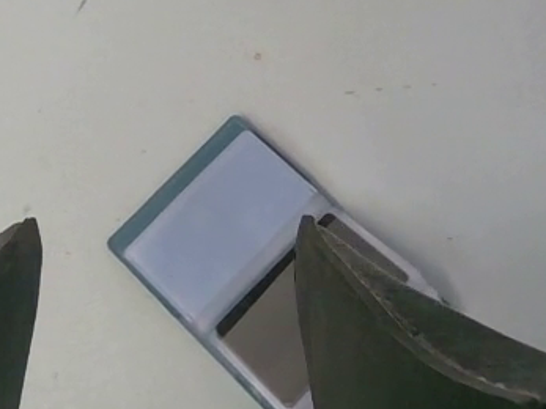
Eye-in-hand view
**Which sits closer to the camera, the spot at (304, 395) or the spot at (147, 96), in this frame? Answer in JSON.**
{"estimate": "spot at (304, 395)"}

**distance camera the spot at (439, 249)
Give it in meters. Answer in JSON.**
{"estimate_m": 0.373}

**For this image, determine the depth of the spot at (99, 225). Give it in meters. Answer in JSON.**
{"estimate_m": 0.377}

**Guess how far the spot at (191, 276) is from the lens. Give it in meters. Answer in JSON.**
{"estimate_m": 0.357}

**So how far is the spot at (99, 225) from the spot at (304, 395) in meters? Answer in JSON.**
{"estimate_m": 0.144}

